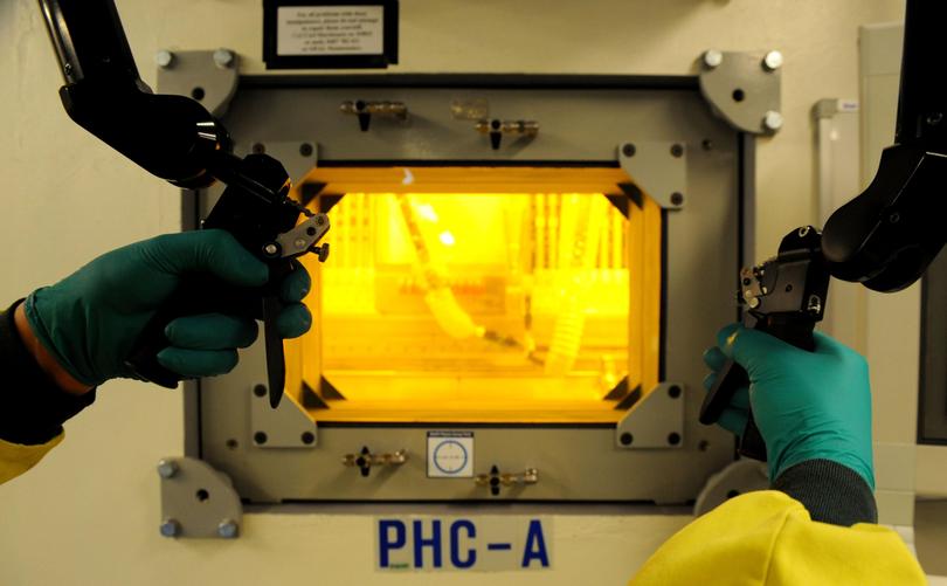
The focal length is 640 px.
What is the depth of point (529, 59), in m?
0.569
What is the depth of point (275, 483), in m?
0.604
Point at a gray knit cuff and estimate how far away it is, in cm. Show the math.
Pixel: (829, 493)
Edges: (782, 473), (877, 511)
Size in pixels = sqrt((877 - 782)^2 + (511 - 473)^2) = 102 px
Physical size ≈ 6.4 cm
Depth = focal length * physical size / size in pixels = 640 * 6.4 / 102 = 40.2 cm
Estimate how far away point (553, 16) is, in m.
0.569
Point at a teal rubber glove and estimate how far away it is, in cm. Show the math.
Pixel: (137, 294)
Edges: (29, 324), (308, 287)
Size in pixels = sqrt((308 - 29)^2 + (324 - 287)^2) = 281 px
Physical size ≈ 19.6 cm
Depth = focal length * physical size / size in pixels = 640 * 19.6 / 281 = 44.6 cm
